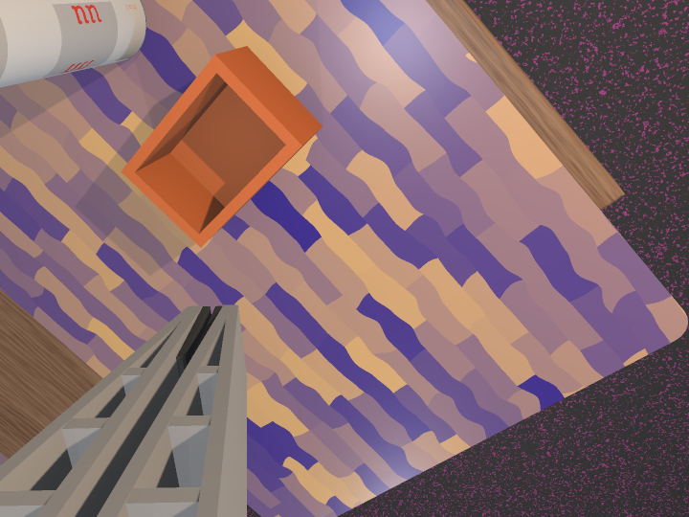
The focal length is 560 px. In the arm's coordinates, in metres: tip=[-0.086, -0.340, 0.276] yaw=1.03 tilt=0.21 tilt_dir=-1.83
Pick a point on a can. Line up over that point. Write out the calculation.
Can: pixel (66, 36)
Spot straight below the gripper: (393, 100)
Gap right in the picture: about -0.156 m
Gap up in the picture: about 0.045 m
Picture right, in the arm's axes = (cos(yaw), sin(yaw)) = (cos(1.03), sin(1.03)) = (0.515, 0.857)
Picture up, in the arm's axes = (-sin(yaw), cos(yaw)) = (-0.857, 0.515)
Move = gap right * picture right + gap up * picture up = -0.156 * (0.515, 0.857) + 0.045 * (-0.857, 0.515) = (-0.119, -0.111) m
Target = tip + move = (-0.086, -0.340) + (-0.119, -0.111) = (-0.205, -0.451) m
Length of the move = sqrt((-0.119)^2 + (-0.111)^2) = 0.163 m
Lined up before the move (within 0.02 m)? 0.163 >= 0.02, so no
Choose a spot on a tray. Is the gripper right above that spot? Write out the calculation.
Tray: pixel (220, 144)
Spot straight below the gripper: (393, 100)
Gap right in the picture: about -0.117 m
Gap up in the picture: about -0.029 m
Picture right, in the arm's axes = (cos(yaw), sin(yaw)) = (cos(1.03), sin(1.03)) = (0.515, 0.857)
Picture up, in the arm's axes = (-sin(yaw), cos(yaw)) = (-0.857, 0.515)
Move = gap right * picture right + gap up * picture up = -0.117 * (0.515, 0.857) + (-0.029) * (-0.857, 0.515) = (-0.035, -0.115) m
Target = tip + move = (-0.086, -0.340) + (-0.035, -0.115) = (-0.121, -0.455) m
Length of the move = sqrt((-0.035)^2 + (-0.115)^2) = 0.120 m
Lined up (within 0.02 m)? 0.120 >= 0.02, so no
